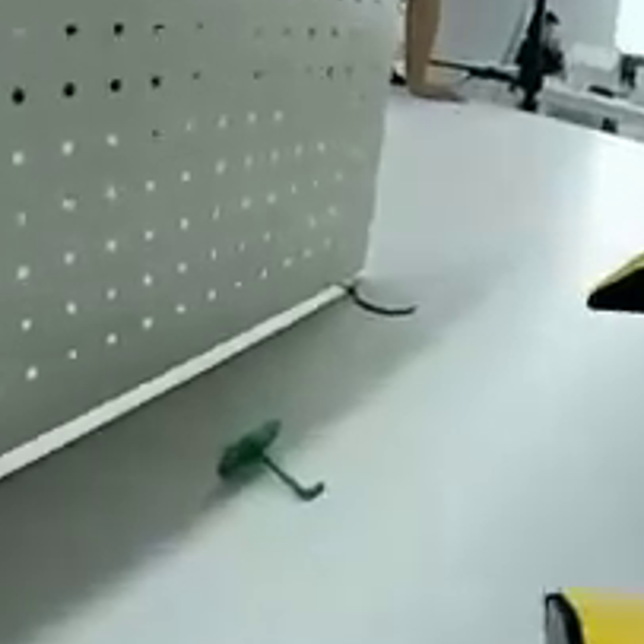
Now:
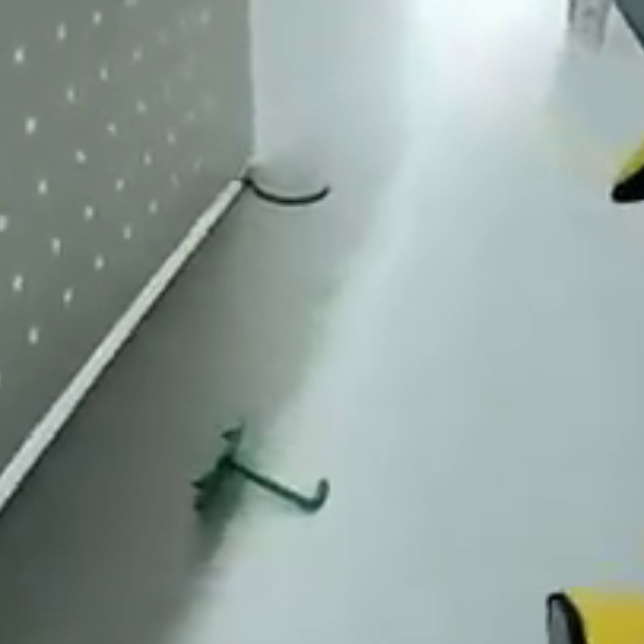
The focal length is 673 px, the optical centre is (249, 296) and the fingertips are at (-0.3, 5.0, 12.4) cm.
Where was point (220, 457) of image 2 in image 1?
[254, 442]
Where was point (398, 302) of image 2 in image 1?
[436, 392]
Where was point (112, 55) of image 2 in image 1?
[234, 155]
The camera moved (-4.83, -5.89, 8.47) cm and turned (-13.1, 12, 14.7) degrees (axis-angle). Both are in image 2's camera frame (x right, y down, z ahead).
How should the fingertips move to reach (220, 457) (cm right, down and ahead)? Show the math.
Match in image 1: (254, 442)
Lens distortion: small
Without the rotation = (254, 442) rotated by (13.1, -12, -14.7) degrees = (131, 300)
Shift in y = 300 - 457 = -157 px
Pixels from centre = 300 - 296 = 4 px
Depth = (focal length * move down - pixels from centre * move ahead) / shift = (673 * (-5.89) - 4 * 8.47) / (-157) = (-3963.97 - 33.88) / (-157) = -3997.85 / (-157) = 25.5 cm
Right of the camera = (x - centre x) * depth / focal length = (220 - 249) * 25.5 / 673 = -1.1 cm
Down from the camera = (y - centre y) * depth / focal length = (457 - 296) * 25.5 / 673 = 6.1 cm
From the fingertips = (right, down, depth) - fingertips = (-1.1, 6.1, 25.5) - (-0.3, 5.0, 12.4) = (-0.8, 1.1, 13.1) cm
Would closing now pinch that exact spot? no
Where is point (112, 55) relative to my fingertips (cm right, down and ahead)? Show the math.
Match in image 1: (234, 155)
Lens distortion: too large to triangulate
Depth by eye: about 26.4 cm
Right of the camera: about -5.7 cm
Down from the camera: about -10.1 cm
From the fingertips = (right, down, depth) - fingertips = (-5.7, -10.1, 26.4) - (-0.3, 5.0, 12.4) = (-5.4, -15.1, 14.0) cm
Would closing now pinch that exact spot? no
